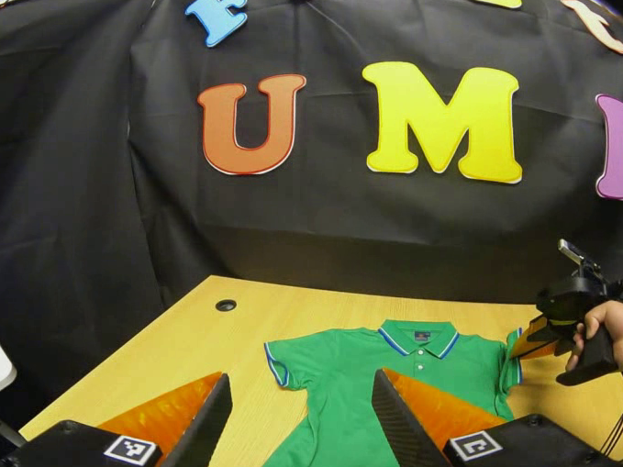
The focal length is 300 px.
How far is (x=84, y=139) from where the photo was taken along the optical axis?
2.004 feet

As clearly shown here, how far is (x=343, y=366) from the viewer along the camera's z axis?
447mm

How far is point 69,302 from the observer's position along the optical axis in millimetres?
601

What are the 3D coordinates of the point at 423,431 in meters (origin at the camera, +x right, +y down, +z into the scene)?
(0.042, 0.080, 0.077)

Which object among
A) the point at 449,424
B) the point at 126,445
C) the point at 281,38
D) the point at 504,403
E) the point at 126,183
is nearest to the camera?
the point at 126,445

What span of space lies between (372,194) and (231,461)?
60.4 cm

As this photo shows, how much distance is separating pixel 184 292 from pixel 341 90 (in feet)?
2.599

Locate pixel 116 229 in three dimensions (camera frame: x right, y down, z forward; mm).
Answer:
(-578, -27, 740)

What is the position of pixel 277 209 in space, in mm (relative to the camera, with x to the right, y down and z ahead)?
(-80, -65, 691)

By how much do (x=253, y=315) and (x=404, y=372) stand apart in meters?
0.354

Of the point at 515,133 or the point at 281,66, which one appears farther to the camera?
the point at 281,66

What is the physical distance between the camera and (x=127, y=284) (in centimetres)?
77.6

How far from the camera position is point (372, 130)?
58.8 cm

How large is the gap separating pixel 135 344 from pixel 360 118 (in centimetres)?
72.2

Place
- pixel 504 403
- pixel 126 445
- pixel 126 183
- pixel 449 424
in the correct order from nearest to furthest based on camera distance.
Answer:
pixel 126 445, pixel 449 424, pixel 504 403, pixel 126 183

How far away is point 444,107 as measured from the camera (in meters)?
0.519

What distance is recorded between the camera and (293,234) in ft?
2.271

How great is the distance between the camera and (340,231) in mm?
656

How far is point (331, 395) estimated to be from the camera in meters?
0.378

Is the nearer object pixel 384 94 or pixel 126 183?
pixel 384 94

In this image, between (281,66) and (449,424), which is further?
(281,66)

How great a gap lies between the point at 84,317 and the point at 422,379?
890 mm

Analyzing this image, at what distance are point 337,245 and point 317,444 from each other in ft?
1.562
